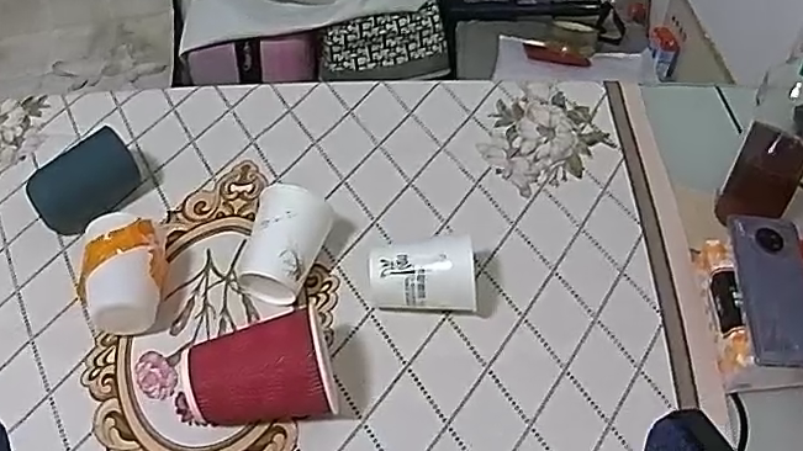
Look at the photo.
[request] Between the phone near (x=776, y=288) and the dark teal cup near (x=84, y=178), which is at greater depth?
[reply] The dark teal cup lies farther out.
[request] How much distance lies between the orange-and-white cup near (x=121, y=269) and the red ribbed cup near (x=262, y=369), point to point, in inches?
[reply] I get 6.4 in.
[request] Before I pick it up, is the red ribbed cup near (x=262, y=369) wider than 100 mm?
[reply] No.
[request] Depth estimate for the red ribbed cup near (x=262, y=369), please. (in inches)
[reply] Roughly 21.7 in from the viewpoint.
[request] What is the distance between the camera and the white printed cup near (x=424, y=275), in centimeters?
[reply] The camera is 61.9 cm from the white printed cup near (x=424, y=275).
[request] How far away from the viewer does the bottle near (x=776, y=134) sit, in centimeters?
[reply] It's roughly 62.5 cm from the lens.
